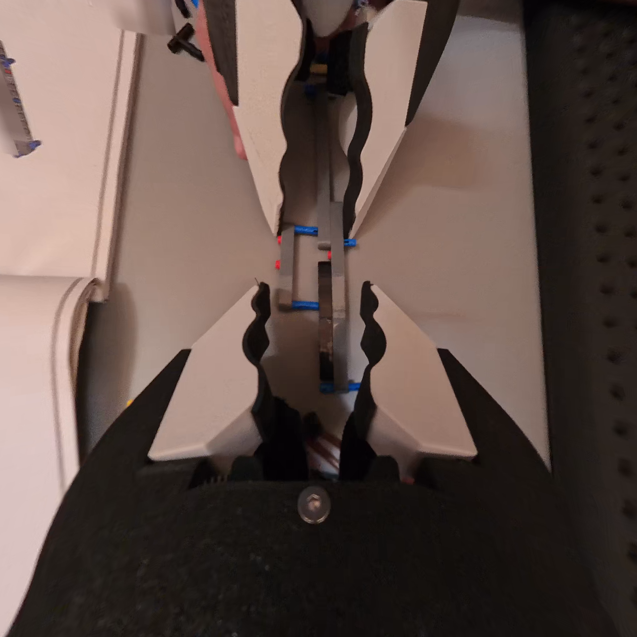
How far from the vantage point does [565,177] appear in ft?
0.616

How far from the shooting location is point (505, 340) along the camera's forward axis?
0.179m

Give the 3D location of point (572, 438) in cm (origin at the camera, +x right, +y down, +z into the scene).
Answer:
(15.3, 7.2, 16.1)

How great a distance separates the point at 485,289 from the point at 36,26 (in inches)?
12.83

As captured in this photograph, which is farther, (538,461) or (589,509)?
(589,509)

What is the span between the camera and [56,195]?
14.8 centimetres

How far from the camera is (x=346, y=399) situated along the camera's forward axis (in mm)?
158

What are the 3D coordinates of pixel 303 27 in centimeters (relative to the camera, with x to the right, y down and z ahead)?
(-0.6, -11.2, 10.3)

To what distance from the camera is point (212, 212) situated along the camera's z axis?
164 millimetres

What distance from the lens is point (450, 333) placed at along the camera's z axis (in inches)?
6.85

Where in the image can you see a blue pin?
(355, 386)

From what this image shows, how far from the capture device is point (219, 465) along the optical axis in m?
0.064

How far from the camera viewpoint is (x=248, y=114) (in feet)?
0.387

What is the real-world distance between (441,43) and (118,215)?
0.182 m

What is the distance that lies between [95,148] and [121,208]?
0.037 m

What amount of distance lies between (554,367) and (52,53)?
367 mm

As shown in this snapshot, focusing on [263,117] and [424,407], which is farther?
[263,117]

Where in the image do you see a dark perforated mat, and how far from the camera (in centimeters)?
(593, 241), 17.7 centimeters
